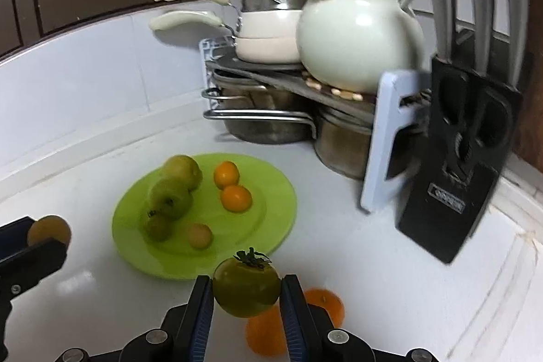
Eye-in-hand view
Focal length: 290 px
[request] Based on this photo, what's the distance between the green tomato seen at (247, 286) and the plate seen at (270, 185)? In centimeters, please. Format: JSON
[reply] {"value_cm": 25.5}
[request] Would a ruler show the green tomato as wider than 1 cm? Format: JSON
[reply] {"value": true}
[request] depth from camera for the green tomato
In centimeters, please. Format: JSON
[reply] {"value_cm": 11.0}
